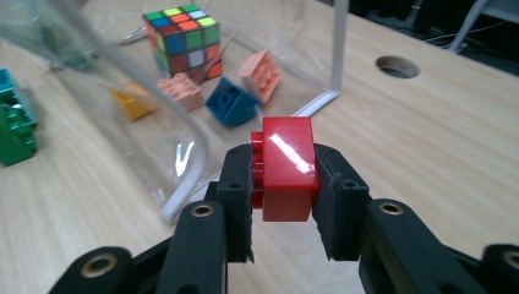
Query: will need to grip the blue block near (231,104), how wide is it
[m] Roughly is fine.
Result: 0.04 m.
